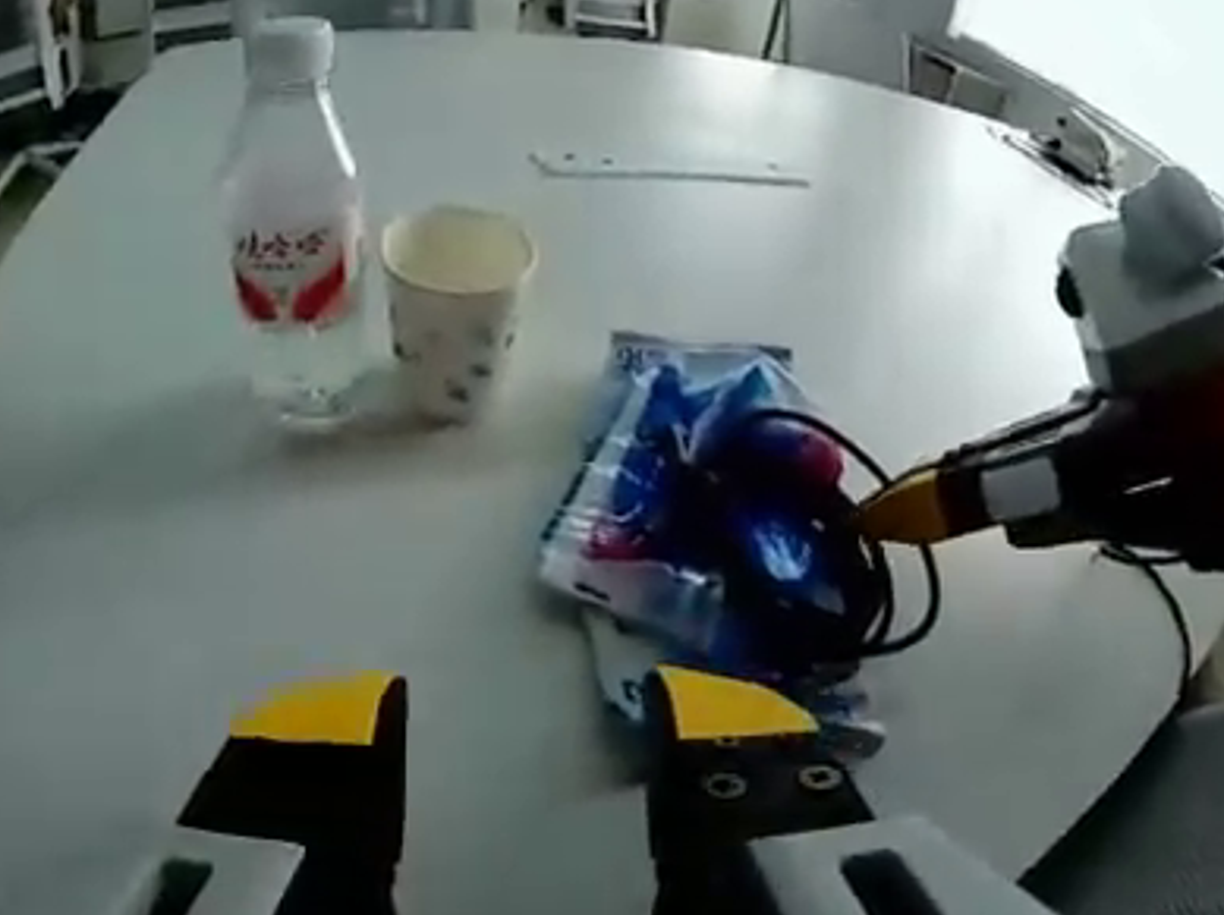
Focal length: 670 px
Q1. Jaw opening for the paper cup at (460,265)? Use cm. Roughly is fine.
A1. 5

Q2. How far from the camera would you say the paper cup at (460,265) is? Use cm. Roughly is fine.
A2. 31

